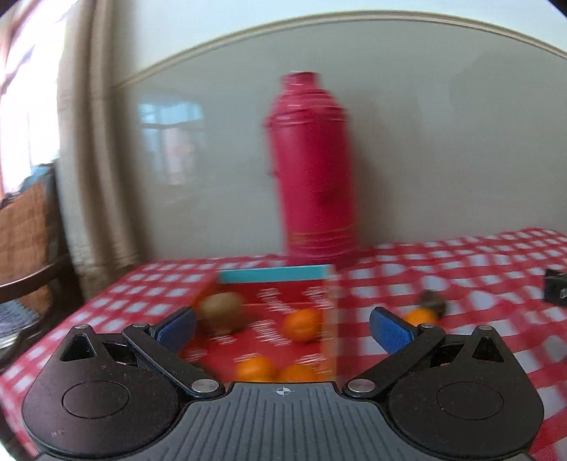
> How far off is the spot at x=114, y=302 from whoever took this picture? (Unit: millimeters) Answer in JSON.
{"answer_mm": 430}
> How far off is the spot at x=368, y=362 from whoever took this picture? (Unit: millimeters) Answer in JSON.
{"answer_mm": 237}
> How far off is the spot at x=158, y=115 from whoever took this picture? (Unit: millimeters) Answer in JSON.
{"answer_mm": 605}
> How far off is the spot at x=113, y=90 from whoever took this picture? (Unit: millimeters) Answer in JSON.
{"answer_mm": 612}
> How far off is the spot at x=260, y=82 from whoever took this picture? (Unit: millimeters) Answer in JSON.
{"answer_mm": 537}
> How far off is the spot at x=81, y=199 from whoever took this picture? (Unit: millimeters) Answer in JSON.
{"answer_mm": 548}
